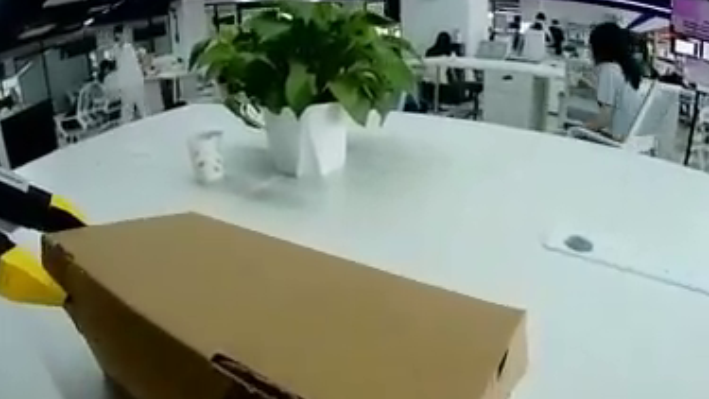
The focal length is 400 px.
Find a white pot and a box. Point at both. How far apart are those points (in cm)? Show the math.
White pot: pixel (307, 146), depth ≈ 65.7 cm
Box: pixel (352, 369), depth ≈ 12.2 cm
Difference in the image plane ≈ 19.3 cm
Depth difference = 65.7 - 12.2 = 53.5 cm
Straight-line distance = √(difference in the image plane² + depth difference²) = √(19.3² + 53.5²) = 56.9 cm
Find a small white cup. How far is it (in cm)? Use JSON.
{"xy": [205, 146], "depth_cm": 67.7}
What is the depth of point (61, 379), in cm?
28.3
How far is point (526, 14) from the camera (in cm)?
547.0
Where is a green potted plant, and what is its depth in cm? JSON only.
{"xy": [301, 67], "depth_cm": 53.3}
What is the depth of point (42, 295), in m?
0.181
